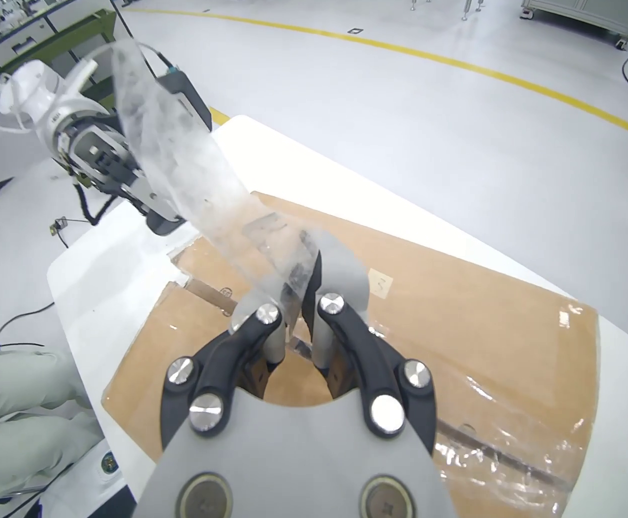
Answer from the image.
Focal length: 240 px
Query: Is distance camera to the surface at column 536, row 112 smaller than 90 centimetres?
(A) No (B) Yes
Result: (A)
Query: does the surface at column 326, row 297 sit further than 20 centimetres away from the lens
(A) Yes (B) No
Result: (B)
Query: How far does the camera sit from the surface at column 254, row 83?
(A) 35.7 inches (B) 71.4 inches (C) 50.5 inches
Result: (B)
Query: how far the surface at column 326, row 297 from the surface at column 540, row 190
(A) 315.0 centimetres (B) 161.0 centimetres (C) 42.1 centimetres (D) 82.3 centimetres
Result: (B)
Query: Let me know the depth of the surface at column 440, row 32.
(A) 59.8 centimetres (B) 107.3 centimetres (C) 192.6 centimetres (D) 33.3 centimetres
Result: (C)
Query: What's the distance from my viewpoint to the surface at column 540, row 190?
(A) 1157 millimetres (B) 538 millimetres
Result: (A)
